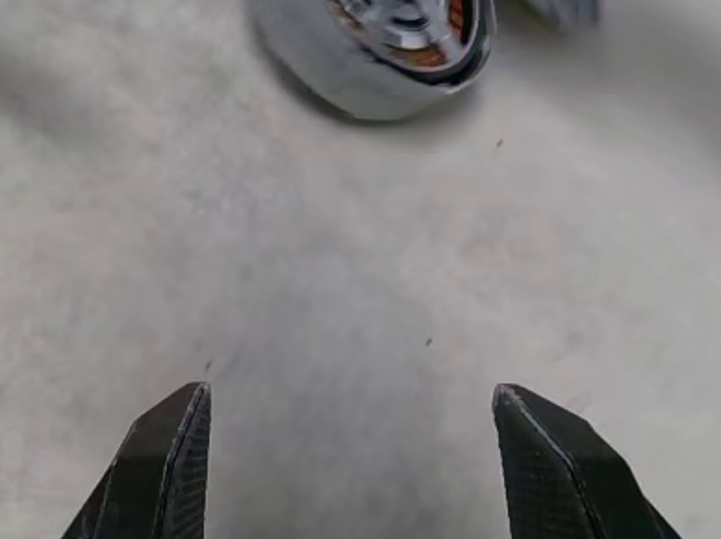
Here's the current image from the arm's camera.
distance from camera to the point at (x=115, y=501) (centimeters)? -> 7.2 cm
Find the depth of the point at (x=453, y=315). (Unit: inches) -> 8.7 in
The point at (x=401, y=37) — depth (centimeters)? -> 22.2 cm
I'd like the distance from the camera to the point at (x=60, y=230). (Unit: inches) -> 6.9 in
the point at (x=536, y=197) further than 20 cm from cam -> yes
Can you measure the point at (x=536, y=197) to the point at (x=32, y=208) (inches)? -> 6.8 in
